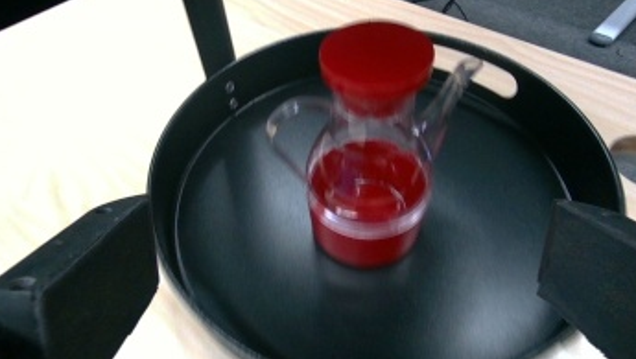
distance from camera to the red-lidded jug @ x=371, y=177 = 17.8 cm
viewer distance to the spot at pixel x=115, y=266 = 7.0 cm
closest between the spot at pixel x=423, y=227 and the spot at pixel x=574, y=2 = the spot at pixel x=423, y=227
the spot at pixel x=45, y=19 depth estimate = 41.8 cm
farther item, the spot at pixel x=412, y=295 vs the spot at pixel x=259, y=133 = the spot at pixel x=259, y=133
